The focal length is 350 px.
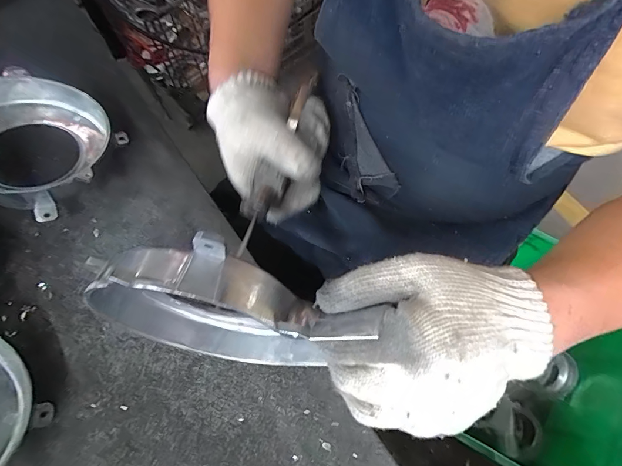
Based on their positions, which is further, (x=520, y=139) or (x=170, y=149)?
(x=170, y=149)

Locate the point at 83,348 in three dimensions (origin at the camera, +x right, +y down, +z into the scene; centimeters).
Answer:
(-19.7, 10.0, 31.1)

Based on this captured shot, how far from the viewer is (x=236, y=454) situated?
0.28 metres

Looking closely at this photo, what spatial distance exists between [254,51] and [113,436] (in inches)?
14.51

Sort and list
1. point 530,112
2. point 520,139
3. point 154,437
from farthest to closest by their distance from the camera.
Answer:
point 154,437 → point 520,139 → point 530,112

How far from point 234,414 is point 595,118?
356 mm

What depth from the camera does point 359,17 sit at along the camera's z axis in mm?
254

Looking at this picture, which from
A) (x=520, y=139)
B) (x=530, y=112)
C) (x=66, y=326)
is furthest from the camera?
(x=66, y=326)

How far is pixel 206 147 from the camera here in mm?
1197

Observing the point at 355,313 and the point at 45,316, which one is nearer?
the point at 355,313

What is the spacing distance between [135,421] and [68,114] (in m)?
0.31

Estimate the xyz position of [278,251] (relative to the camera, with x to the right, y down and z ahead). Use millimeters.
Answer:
(-37, 22, 410)

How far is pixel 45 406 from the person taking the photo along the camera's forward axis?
0.29 meters

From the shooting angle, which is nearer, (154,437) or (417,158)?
(154,437)

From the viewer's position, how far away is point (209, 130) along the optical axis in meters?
1.23

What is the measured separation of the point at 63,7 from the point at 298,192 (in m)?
0.41

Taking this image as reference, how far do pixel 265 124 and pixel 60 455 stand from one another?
312 mm

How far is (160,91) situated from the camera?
1.06 metres

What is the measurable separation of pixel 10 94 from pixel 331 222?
347mm

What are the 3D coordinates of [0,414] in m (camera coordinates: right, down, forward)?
(-0.241, 0.142, 0.280)

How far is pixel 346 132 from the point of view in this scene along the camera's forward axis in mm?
366

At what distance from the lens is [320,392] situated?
300mm

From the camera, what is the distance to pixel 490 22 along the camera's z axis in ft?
0.78
